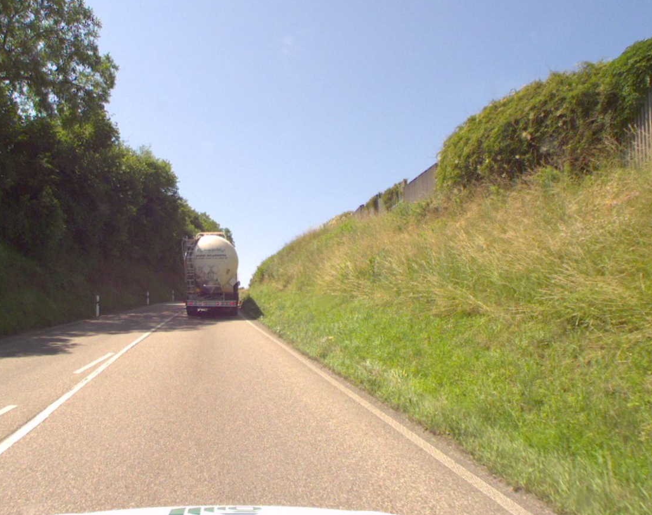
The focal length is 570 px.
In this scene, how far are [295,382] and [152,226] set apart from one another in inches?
1752

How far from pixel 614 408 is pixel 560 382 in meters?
1.35

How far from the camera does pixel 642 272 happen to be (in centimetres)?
767

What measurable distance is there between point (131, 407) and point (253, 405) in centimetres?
161

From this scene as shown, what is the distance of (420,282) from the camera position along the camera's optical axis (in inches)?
561

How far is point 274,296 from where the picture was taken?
97.1 feet

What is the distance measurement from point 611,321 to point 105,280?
33.2 metres

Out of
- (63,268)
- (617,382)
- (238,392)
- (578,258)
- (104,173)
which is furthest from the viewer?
(104,173)

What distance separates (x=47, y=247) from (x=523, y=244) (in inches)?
911

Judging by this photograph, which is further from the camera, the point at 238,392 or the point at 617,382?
the point at 238,392

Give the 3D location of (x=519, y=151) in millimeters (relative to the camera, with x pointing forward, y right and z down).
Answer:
(19750, 5687, -3217)

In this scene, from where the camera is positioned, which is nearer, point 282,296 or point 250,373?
point 250,373

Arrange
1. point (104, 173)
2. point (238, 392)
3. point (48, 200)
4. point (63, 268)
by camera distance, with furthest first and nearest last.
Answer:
point (104, 173)
point (63, 268)
point (48, 200)
point (238, 392)

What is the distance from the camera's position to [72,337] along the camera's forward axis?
1611 centimetres

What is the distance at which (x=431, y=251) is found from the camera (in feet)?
48.7

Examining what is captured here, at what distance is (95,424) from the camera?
6.14 m

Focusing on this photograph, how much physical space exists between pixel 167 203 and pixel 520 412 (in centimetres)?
4796

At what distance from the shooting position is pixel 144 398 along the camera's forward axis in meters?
7.61

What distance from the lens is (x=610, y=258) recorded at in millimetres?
9081

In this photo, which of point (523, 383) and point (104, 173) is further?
point (104, 173)

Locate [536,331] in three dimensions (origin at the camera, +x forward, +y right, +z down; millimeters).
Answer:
(9116, 2912, 1087)

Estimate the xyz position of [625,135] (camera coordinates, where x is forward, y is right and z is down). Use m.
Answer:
(17.63, 7.68, -3.17)

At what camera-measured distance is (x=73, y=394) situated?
304 inches
